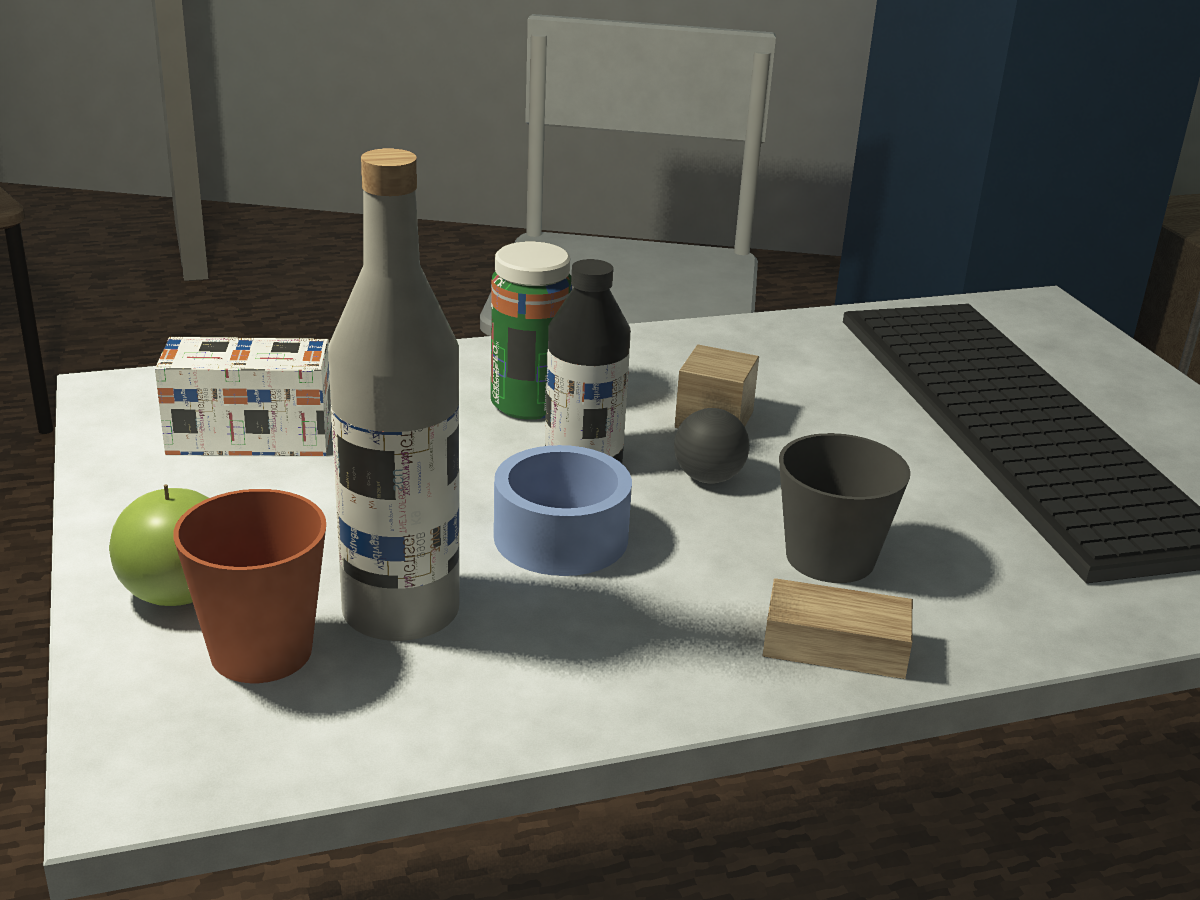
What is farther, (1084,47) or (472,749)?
(1084,47)

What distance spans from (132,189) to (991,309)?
10.327 feet

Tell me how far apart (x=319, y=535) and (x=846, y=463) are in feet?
1.25

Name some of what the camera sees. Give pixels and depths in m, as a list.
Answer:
- keyboard (1037,443): 1.130 m

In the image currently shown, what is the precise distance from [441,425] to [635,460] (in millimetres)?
297

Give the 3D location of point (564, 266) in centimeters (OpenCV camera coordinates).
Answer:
(-2.7, -14.2, 110.6)

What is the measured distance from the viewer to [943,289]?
3.05 meters

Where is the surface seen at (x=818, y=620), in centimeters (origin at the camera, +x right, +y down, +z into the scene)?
(13.6, 10.6, 88.9)

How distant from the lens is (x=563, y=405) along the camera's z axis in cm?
105.8

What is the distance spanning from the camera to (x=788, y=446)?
98.6cm

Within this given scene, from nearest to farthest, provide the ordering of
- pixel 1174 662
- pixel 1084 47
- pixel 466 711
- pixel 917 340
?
1. pixel 466 711
2. pixel 1174 662
3. pixel 917 340
4. pixel 1084 47

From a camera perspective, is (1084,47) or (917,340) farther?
(1084,47)

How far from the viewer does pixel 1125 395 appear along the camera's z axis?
49.19 inches

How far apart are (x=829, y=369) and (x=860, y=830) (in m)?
0.94

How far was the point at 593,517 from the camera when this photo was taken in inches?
37.51

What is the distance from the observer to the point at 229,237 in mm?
3751

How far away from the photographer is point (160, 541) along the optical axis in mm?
878

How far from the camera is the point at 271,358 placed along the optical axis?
3.509ft
